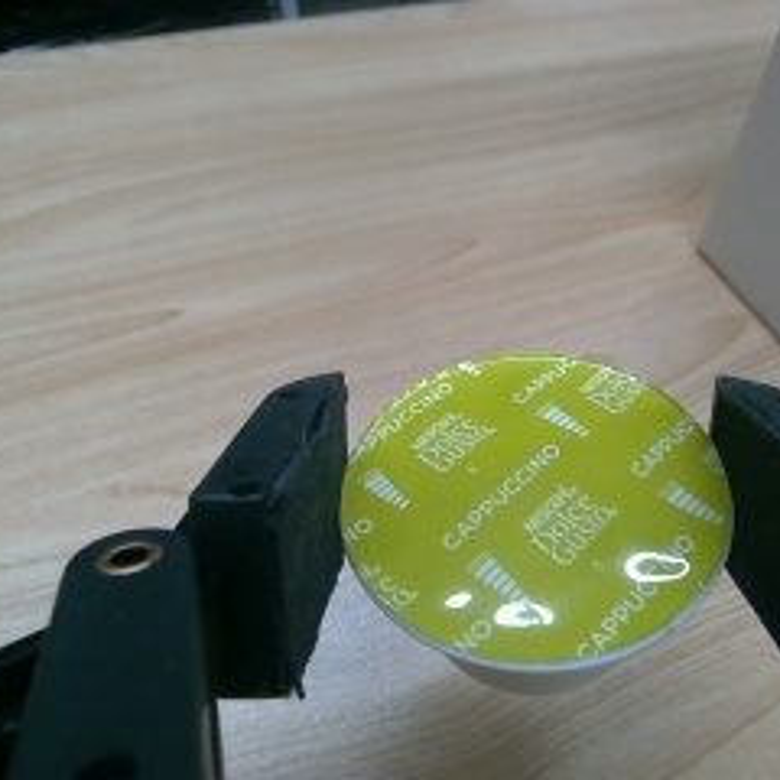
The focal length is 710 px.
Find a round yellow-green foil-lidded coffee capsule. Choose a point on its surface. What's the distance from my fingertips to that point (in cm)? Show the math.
Where the fingertips would meet: pixel (518, 437), depth ≈ 11.4 cm
Round yellow-green foil-lidded coffee capsule: pixel (537, 495), depth ≈ 8.8 cm
Ahead = object depth − fingertip depth = 8.8 − 11.4 = -2.6 cm
Right of the fingertips ≈ 0.0 cm
Down from the fingertips ≈ 0.6 cm
Total distance = √(ahead² + right² + down²) = √((-2.6)² + 0.0² + 0.6²) = 2.7 cm
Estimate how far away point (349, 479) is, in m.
0.093
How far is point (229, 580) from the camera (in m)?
0.071
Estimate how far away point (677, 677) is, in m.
0.154
